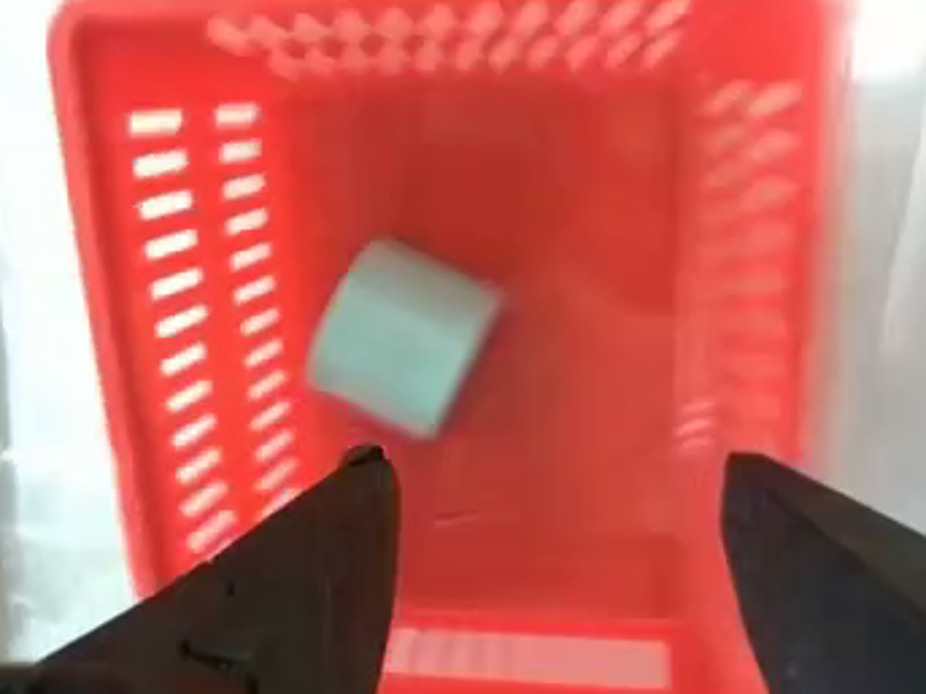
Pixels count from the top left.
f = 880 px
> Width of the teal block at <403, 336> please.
About 31 millimeters
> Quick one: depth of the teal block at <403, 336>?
About 175 millimeters
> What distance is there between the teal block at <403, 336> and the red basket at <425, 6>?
About 70 millimeters
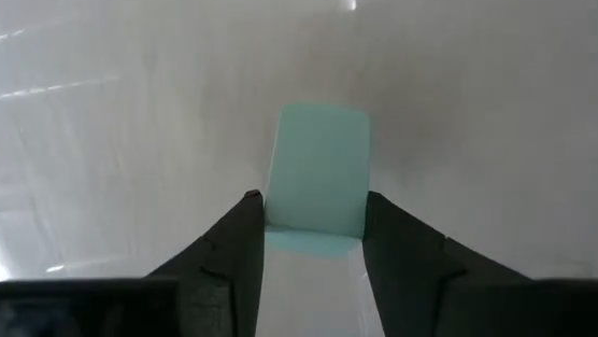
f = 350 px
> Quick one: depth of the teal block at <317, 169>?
About 100 millimeters
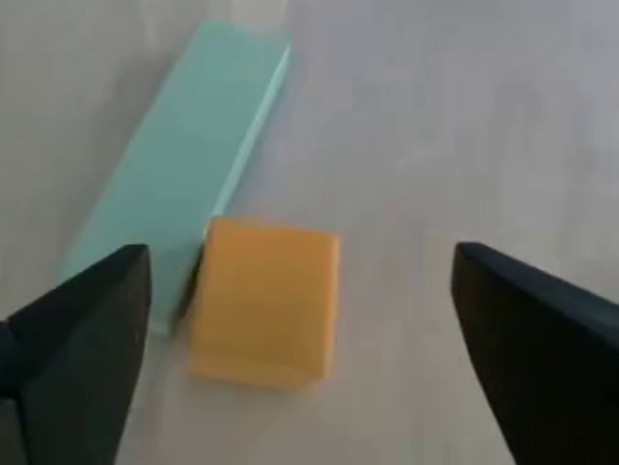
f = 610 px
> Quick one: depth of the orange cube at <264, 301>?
About 123 millimeters
